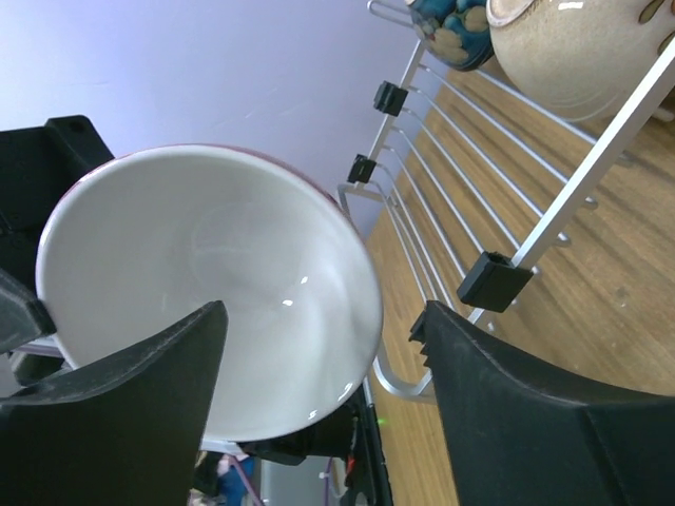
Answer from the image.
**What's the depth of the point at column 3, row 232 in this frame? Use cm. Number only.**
19.7

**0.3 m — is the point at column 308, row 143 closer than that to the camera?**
No

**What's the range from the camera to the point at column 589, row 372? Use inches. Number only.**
9.4

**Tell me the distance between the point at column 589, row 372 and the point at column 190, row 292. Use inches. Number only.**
8.8

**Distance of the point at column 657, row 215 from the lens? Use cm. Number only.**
22.0

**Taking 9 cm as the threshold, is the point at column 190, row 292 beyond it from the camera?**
Yes

